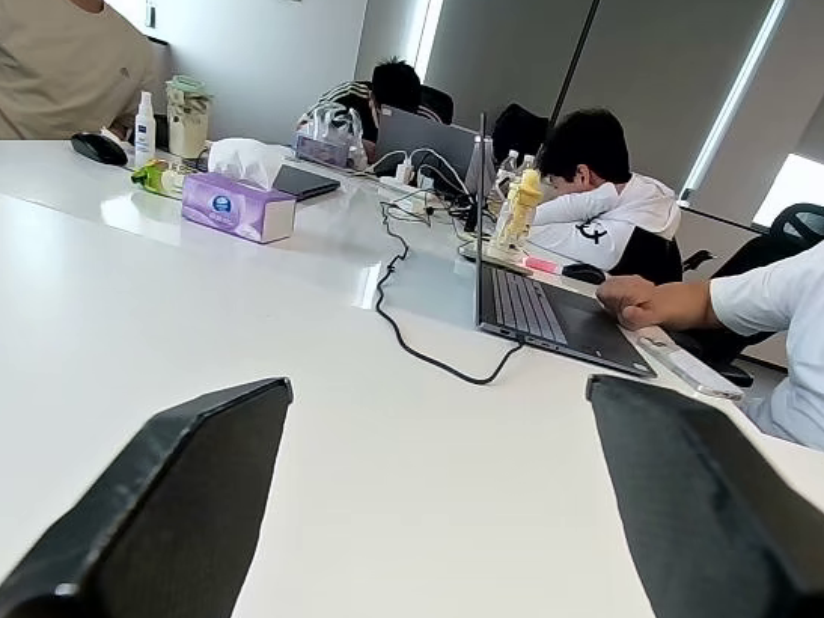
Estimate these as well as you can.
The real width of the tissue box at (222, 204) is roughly 7.4 cm.
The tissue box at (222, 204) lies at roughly 64.7 cm from the camera.
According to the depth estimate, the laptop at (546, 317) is 70.8 cm from the camera.
